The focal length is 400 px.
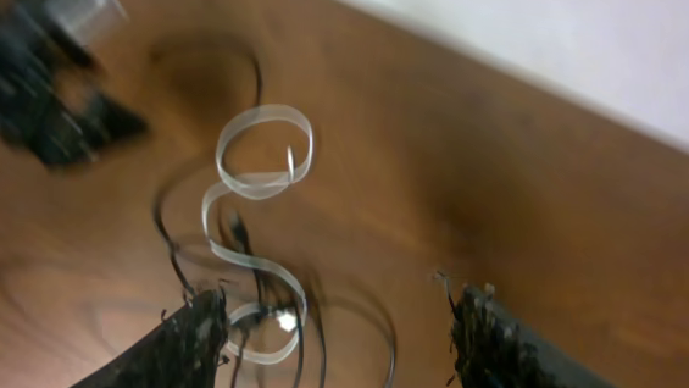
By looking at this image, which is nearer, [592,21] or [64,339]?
[64,339]

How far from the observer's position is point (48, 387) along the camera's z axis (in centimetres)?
41.7

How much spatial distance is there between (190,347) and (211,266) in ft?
1.464

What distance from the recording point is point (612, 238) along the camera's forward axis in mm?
599

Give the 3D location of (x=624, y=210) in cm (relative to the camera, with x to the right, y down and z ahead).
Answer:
(43.2, 2.5, 61.8)

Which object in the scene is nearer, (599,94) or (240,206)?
(240,206)

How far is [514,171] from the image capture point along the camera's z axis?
602 millimetres

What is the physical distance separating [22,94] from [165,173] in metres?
0.252

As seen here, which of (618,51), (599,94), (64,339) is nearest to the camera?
(64,339)

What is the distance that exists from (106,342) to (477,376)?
0.479 meters

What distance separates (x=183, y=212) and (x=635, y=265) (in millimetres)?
645

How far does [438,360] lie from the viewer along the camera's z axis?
0.500m

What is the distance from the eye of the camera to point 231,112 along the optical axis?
0.545 m

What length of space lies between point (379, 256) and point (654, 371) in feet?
1.324

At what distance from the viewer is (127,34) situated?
0.550 metres

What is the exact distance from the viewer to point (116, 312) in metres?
0.449

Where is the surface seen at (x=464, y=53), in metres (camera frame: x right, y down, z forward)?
(0.197, -0.232, 0.651)

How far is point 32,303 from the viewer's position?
436mm

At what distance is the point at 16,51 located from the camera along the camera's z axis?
0.829ft

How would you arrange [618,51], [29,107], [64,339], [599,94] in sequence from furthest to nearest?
[599,94], [618,51], [64,339], [29,107]

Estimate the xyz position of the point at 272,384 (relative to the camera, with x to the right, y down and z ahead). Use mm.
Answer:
(-83, 221, 458)

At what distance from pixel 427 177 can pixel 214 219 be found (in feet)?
0.982

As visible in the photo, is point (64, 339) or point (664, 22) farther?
point (664, 22)
